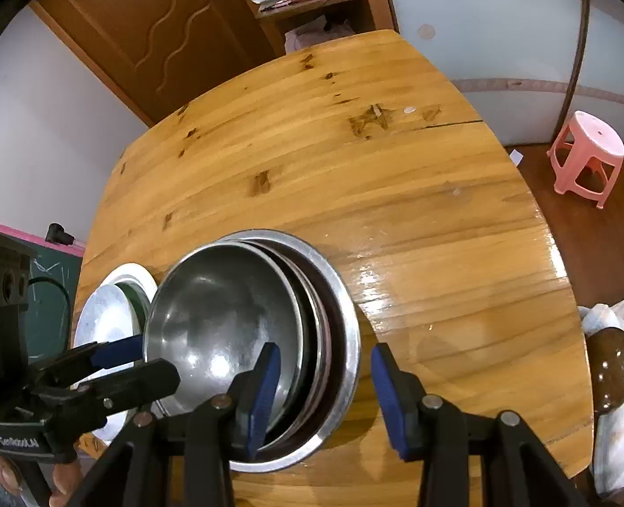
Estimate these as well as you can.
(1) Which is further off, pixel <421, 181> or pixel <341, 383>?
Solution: pixel <421, 181>
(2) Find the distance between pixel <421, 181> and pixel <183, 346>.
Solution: roughly 21 centimeters
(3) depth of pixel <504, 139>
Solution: roughly 87 centimeters
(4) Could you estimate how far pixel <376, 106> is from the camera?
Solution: roughly 26 centimeters
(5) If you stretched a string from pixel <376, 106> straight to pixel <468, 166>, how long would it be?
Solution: roughly 13 centimeters
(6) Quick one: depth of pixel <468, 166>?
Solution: roughly 20 centimeters
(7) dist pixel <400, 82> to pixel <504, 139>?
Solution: roughly 97 centimeters
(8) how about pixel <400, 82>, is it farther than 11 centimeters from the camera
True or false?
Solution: true
